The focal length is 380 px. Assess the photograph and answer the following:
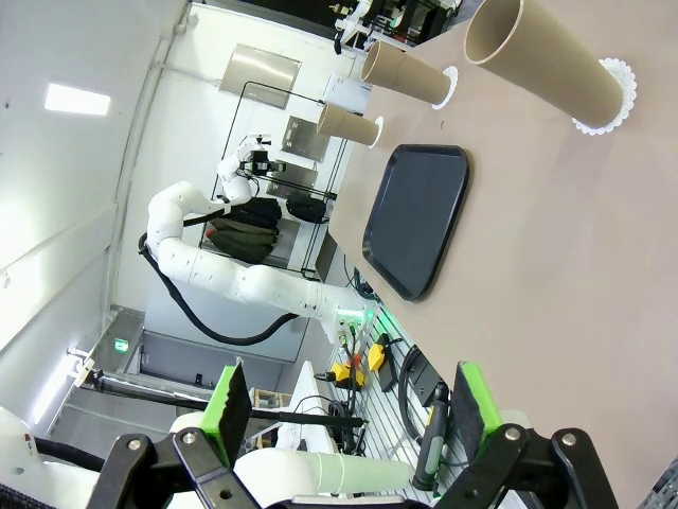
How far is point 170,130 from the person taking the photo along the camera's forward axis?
3792 mm

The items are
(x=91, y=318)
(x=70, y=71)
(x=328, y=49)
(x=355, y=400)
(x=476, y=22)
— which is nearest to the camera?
(x=476, y=22)

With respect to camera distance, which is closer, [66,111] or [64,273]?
[66,111]

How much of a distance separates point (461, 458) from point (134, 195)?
14.147ft

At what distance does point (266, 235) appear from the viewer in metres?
4.03

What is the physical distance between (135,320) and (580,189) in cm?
509.8

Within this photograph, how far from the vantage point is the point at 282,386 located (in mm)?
4884

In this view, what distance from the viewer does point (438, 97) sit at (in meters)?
0.67

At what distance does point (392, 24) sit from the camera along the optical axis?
8.870 feet

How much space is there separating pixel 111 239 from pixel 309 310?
359.2 cm

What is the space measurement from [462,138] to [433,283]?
242mm

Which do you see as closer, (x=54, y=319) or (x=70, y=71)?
(x=70, y=71)

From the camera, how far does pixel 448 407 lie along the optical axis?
0.64 m

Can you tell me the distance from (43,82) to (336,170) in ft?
10.50

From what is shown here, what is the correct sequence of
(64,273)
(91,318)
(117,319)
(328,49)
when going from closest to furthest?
(64,273) → (91,318) → (328,49) → (117,319)

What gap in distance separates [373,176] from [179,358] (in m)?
4.59

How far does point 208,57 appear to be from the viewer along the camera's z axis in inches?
144.01

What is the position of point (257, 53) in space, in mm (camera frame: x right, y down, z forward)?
(-911, -2354, 3764)

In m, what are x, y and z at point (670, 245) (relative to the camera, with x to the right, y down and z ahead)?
(0.268, -0.016, 0.228)

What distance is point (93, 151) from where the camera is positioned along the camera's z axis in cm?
274.0

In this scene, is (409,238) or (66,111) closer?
(409,238)

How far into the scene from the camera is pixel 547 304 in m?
0.36

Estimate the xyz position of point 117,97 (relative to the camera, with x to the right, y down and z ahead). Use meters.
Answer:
(-2.013, -1.522, 2.831)
